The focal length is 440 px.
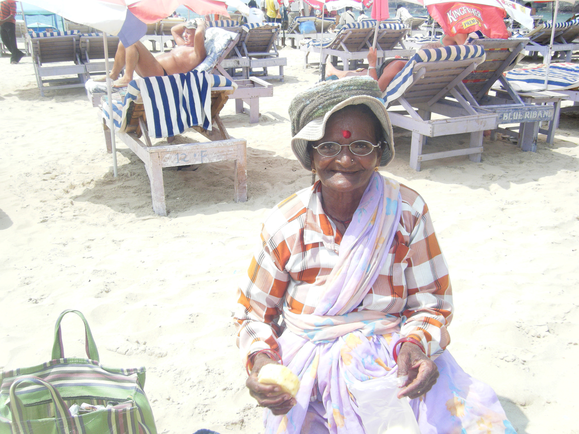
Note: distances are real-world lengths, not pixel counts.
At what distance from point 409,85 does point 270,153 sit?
6.30 ft

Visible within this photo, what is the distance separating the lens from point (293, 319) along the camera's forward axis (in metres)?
1.49

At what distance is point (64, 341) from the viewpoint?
93.9 inches

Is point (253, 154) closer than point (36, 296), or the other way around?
point (36, 296)

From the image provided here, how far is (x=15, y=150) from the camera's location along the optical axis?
221 inches

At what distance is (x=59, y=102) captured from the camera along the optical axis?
27.4 feet

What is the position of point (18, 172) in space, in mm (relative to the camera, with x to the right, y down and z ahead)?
(-3065, -507, 4934)

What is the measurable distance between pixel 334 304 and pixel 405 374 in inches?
11.6

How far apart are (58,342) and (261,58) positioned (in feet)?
34.8

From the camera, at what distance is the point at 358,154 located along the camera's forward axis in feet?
4.83

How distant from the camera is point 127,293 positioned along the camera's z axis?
2.82 metres

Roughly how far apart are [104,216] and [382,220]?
3.23 metres

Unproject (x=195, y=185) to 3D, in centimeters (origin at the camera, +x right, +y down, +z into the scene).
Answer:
(-102, -34, 475)

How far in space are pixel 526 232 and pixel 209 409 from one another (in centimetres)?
284

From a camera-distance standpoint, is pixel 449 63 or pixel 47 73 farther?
pixel 47 73

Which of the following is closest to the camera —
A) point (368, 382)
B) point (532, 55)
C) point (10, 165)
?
point (368, 382)

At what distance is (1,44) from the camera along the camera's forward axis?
14414 millimetres

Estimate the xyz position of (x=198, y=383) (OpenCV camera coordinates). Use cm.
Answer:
(-45, 82, 216)

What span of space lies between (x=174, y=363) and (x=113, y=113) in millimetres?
3464

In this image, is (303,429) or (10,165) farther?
(10,165)

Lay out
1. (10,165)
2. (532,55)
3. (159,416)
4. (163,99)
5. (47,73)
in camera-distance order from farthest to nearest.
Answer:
(532,55)
(47,73)
(10,165)
(163,99)
(159,416)

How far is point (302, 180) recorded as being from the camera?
15.8 feet

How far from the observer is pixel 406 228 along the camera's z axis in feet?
4.79
